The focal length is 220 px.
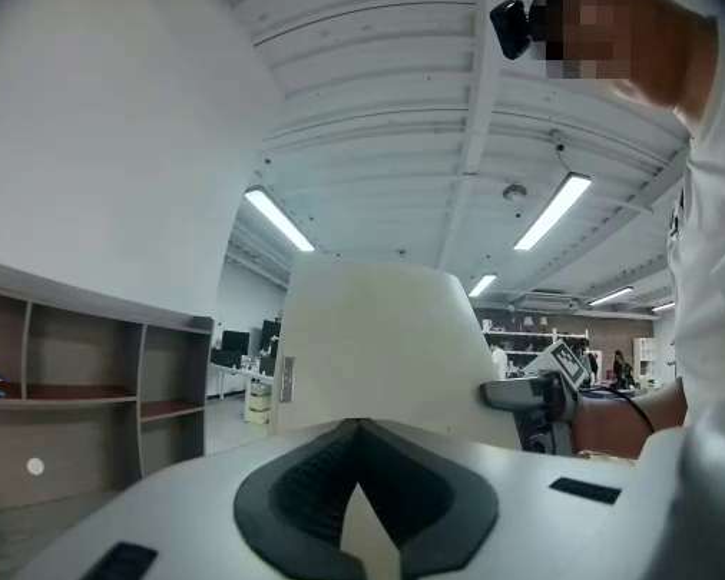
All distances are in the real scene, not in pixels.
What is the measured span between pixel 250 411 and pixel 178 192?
324.7 centimetres

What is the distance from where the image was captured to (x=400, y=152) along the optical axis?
1784mm

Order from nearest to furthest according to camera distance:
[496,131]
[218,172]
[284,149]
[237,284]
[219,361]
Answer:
[218,172], [496,131], [284,149], [219,361], [237,284]

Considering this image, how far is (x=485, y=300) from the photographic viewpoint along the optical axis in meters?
4.737

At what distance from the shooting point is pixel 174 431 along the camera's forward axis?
551 mm

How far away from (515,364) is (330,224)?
4.999 m

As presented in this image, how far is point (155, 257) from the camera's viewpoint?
56.6 cm

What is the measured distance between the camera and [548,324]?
171.34 inches

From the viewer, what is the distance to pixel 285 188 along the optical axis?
230.9 cm

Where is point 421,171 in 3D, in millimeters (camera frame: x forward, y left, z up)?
(1973, -584, 1173)

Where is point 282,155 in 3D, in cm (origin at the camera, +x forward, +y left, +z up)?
(184.9, 74.8, 131.2)

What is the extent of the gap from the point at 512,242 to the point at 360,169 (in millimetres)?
2524

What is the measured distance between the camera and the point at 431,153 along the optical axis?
1.749 meters

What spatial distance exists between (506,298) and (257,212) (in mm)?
5312

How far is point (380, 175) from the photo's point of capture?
6.844 ft

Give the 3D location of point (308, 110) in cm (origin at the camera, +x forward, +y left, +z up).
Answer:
(141.6, 40.2, 141.2)

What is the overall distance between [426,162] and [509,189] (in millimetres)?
778

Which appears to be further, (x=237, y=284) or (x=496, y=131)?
(x=237, y=284)

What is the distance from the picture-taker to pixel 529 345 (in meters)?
4.342

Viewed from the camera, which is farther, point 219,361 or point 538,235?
point 219,361

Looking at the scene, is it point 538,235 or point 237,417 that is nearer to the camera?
point 538,235

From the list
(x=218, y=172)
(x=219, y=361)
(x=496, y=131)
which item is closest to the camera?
(x=218, y=172)

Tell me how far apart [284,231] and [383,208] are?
122.0 centimetres
